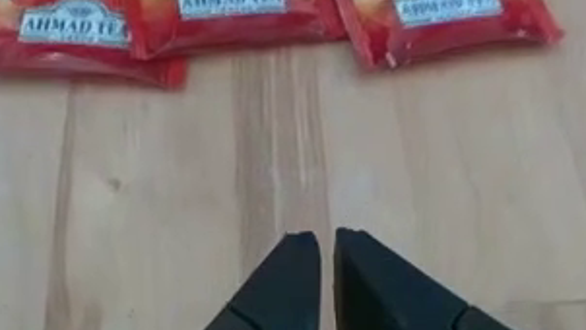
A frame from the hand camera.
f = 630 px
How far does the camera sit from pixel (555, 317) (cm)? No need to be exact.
16 cm
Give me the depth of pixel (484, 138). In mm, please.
179 mm
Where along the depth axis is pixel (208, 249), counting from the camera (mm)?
157 mm
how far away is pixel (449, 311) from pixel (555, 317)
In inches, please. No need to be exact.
4 in
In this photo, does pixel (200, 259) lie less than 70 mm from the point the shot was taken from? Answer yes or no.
no
